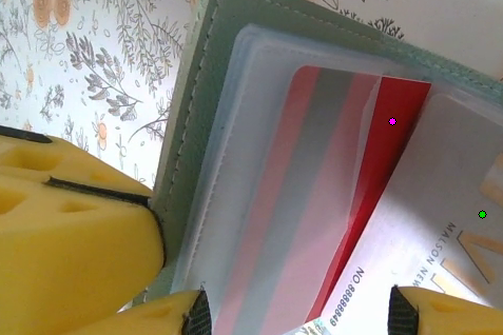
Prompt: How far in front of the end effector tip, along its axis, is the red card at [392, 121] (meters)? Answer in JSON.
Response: {"result_m": 0.034}

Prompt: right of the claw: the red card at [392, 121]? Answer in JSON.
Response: {"result": true}

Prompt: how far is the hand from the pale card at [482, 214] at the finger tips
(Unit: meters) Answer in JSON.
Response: {"result_m": 0.050}

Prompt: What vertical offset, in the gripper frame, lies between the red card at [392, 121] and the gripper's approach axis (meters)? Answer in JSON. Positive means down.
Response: {"down_m": -0.032}

